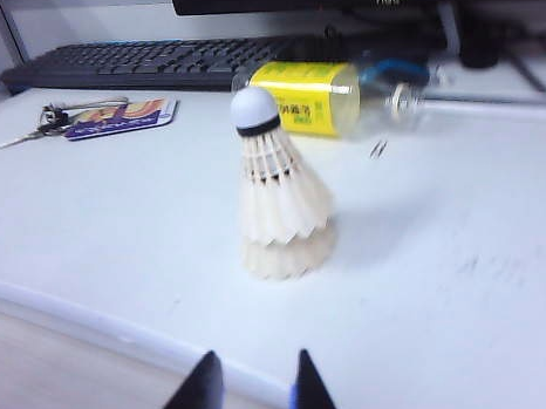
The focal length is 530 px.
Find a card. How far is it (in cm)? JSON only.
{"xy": [131, 116], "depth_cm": 58.2}
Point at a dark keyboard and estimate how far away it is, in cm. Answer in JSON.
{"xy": [178, 63], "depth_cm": 64.8}
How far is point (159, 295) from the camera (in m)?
0.329
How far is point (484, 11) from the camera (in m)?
0.577
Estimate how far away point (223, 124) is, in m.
0.540
